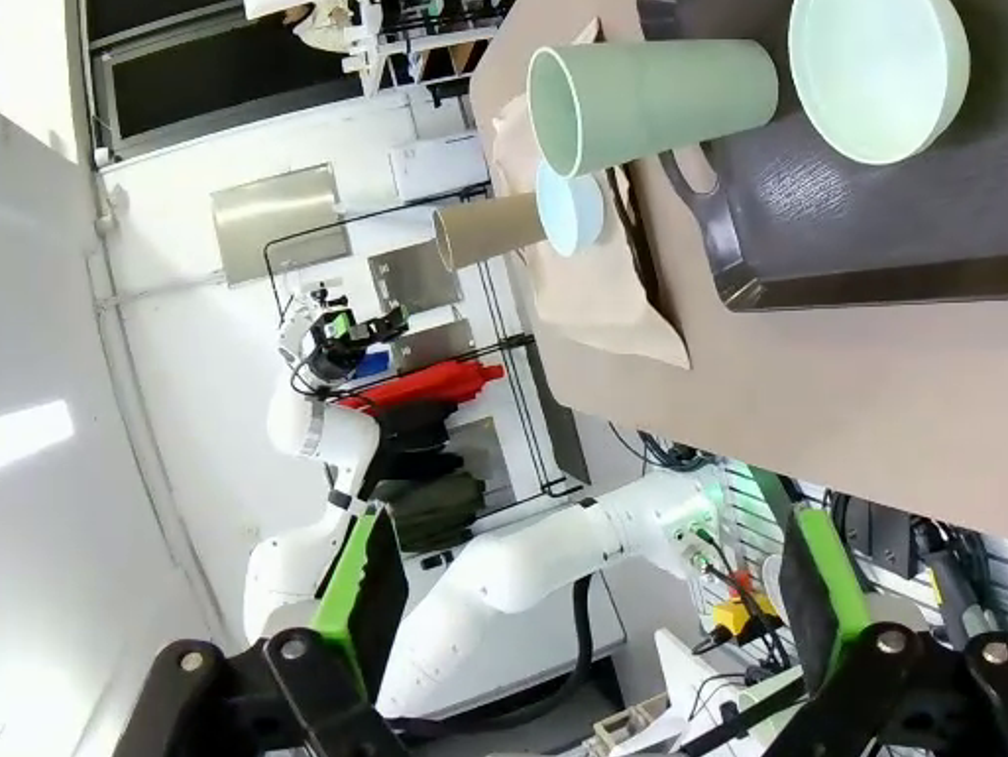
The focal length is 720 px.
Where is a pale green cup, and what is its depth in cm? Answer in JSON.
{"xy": [661, 105], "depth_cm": 42.8}
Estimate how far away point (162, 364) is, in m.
3.74
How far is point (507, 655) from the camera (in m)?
4.42
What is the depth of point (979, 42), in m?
0.31
